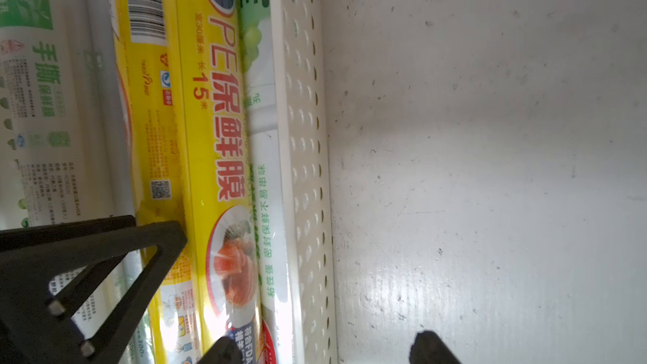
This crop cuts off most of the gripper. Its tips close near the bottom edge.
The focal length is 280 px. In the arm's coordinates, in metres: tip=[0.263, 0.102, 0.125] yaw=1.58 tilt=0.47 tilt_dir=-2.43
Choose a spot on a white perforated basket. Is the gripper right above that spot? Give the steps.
White perforated basket: at (296, 90)
Going straight down, the gripper lands at: (374, 251)
Offset right in the image: about -0.034 m
Offset up in the image: about 0.094 m
Image right, in the arm's axes = (cos(yaw), sin(yaw)) = (cos(1.58), sin(1.58)) = (-0.009, 1.000)
Image up, in the arm's axes = (-sin(yaw), cos(yaw)) = (-1.000, -0.009)
Move = offset right * image right + offset up * image up = -0.034 * (-0.009, 1.000) + 0.094 * (-1.000, -0.009) = (-0.094, -0.035) m
Goal = tip + move = (0.263, 0.102) + (-0.094, -0.035) = (0.169, 0.067) m
Distance to move = sqrt((-0.094)^2 + (-0.035)^2) = 0.100 m
Lined up (within 0.02 m)? 0.100 >= 0.02, so no
